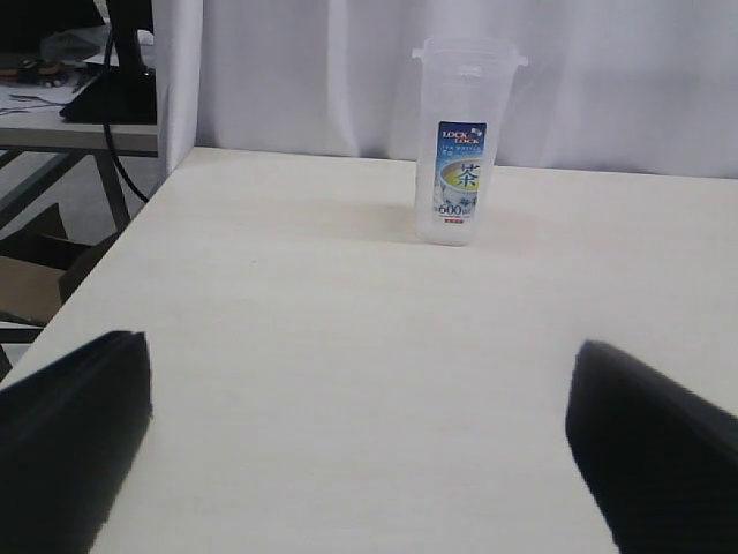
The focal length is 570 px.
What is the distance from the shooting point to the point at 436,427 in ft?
1.135

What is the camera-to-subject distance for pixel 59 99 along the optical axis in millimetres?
814

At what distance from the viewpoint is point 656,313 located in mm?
450

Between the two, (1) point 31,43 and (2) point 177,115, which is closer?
(2) point 177,115

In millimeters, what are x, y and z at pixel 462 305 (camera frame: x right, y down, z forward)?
(76, 43, 448)

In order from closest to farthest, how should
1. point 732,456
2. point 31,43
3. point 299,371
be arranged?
point 732,456 < point 299,371 < point 31,43

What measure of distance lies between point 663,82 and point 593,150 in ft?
0.321

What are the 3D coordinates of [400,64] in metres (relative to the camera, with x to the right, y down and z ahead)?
(0.036, -0.202, 0.615)

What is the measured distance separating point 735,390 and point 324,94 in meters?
0.473

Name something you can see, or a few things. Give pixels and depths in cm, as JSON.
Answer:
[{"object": "plastic container", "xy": [467, 143], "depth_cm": 46.1}]

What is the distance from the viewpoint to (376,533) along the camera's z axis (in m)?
0.289

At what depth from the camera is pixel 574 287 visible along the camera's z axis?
0.474 meters

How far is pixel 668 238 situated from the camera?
0.547 metres

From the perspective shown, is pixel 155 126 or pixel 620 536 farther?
pixel 155 126

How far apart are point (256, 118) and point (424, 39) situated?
0.212m

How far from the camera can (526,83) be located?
2.057 feet

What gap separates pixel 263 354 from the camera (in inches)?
15.54

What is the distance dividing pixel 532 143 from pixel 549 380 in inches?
14.10
